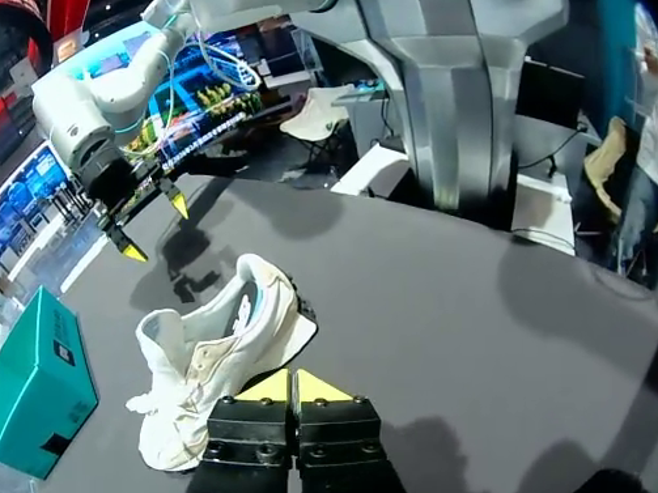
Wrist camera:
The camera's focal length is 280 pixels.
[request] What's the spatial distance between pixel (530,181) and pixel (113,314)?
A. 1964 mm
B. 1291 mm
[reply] B
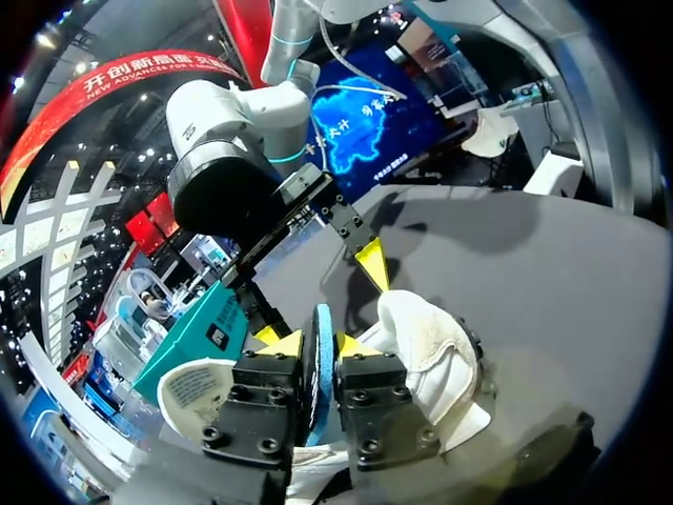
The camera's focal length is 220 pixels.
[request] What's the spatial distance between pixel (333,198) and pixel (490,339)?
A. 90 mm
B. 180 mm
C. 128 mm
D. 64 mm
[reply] B
